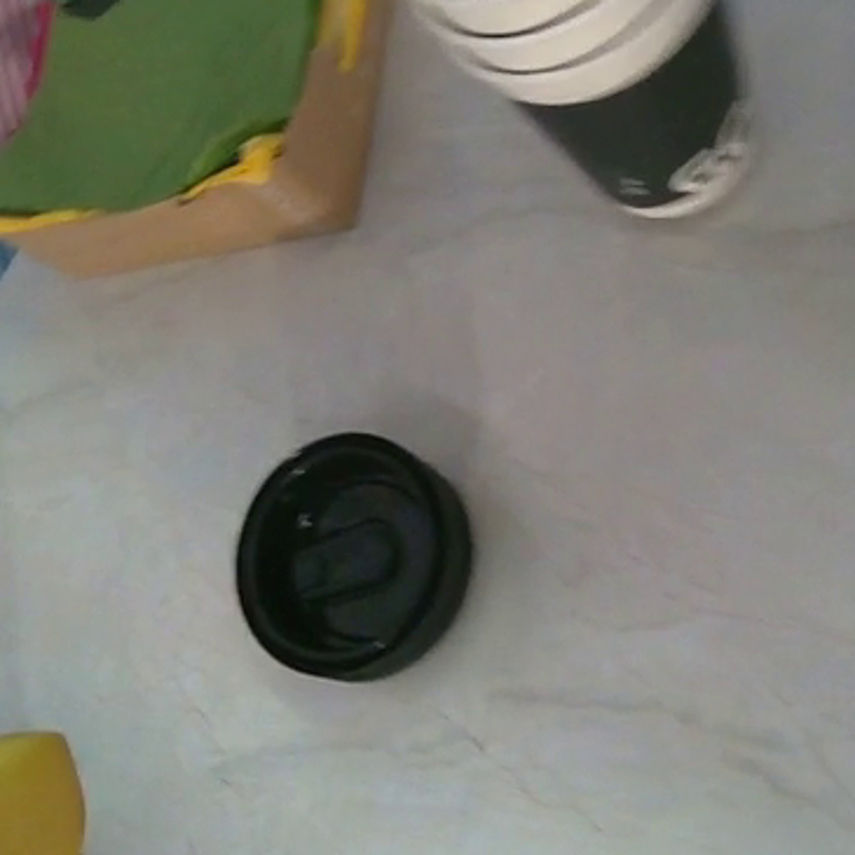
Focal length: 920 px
Operator: If the picture were gradually cropped from its left side, which of the black lid at [354, 558] or the paper cups at [610, 31] would survive longer?
Robot: The paper cups
Operator: To push the paper cups at [610, 31] away from the black lid at [354, 558], which side of the paper cups at [610, 31] does my hand go on, left or right, from the camera's view?
Robot: Left
Operator: Suppose the left side of the image were blacked out. Would the part of the brown box at [286, 193] be hidden?
Robot: Yes
